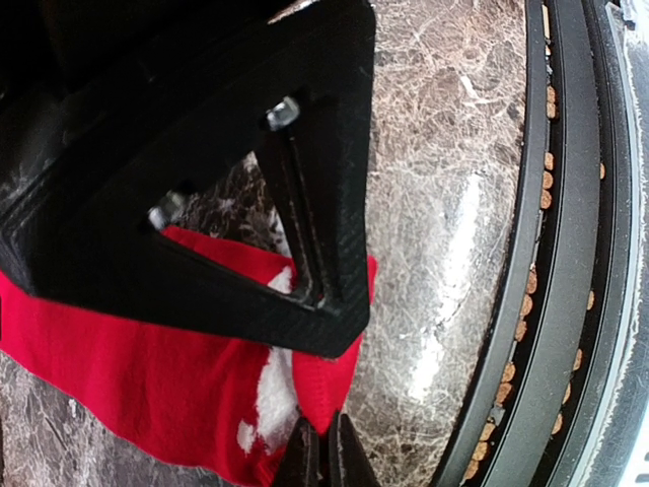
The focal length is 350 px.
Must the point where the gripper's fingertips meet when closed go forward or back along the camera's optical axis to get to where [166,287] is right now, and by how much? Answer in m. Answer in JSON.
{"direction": "back", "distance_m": 0.045}

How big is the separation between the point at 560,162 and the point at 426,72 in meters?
0.066

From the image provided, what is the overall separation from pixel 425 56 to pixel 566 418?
15.5 centimetres

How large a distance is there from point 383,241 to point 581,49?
152mm

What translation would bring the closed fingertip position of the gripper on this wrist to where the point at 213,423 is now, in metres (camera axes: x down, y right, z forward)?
(0.005, -0.035, 0.008)

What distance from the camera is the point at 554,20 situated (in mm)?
128

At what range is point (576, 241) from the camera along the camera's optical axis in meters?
0.106

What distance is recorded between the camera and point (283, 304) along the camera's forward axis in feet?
0.218

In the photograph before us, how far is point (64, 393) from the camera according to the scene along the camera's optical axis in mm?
110

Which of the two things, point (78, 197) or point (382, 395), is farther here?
point (382, 395)

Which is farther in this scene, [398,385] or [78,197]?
[398,385]

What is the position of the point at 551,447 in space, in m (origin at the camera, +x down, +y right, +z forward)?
(0.076, 0.089, 0.095)

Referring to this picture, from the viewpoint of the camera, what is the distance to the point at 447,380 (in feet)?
0.334

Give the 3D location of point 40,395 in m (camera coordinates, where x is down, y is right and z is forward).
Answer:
(0.066, -0.122, 0.110)

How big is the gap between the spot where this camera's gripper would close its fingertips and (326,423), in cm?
0.9

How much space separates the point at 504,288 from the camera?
0.106 metres

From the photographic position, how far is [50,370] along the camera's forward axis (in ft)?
0.348

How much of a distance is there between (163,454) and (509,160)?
0.164 meters

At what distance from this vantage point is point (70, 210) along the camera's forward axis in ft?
0.100

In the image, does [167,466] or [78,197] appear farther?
[167,466]

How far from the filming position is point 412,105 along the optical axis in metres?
0.121

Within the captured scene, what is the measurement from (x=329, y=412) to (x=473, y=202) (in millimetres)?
83

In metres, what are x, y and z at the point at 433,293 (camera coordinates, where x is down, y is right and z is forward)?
(0.016, 0.038, 0.108)

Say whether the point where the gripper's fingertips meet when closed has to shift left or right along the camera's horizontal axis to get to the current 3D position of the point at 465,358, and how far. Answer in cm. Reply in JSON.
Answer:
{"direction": "right", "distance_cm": 4.7}

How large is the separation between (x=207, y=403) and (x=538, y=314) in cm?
11.7
